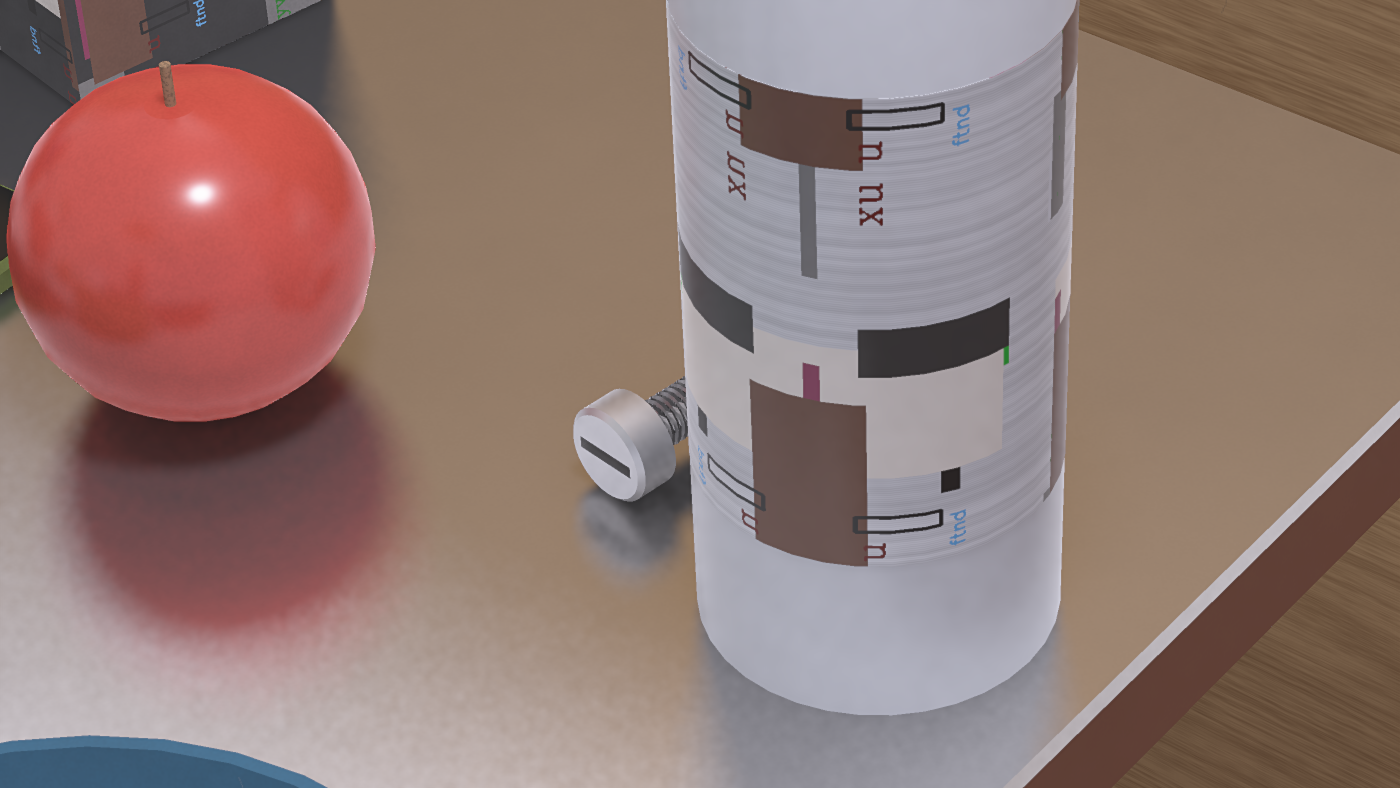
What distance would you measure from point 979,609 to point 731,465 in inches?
2.30

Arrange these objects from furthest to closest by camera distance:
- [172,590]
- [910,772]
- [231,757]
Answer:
[172,590], [910,772], [231,757]

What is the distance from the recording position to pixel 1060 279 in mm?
708

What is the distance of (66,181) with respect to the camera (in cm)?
79.0

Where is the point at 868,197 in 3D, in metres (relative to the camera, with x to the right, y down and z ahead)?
(0.030, -0.035, 0.668)

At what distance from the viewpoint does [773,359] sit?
69.9 centimetres

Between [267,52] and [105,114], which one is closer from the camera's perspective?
[105,114]

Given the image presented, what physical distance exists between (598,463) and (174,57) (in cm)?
20.3

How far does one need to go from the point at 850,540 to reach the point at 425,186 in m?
0.216

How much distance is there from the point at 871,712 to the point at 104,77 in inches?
11.52

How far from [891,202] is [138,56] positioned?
0.319 meters

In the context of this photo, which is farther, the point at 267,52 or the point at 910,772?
the point at 267,52

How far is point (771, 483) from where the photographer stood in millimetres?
719

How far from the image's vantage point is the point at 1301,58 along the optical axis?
1.009 metres

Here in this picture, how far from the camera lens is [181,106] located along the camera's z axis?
796 millimetres

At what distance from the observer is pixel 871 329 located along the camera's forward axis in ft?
2.254

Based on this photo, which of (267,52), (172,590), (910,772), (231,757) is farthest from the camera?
(267,52)

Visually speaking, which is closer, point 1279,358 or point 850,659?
point 850,659

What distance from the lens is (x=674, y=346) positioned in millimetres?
845

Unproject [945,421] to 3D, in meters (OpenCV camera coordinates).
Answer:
(0.046, 0.005, 0.703)

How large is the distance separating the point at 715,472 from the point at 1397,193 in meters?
0.229

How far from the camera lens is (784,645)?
2.442 feet

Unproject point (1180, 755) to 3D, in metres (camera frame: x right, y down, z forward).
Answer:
(0.155, 0.116, 1.196)
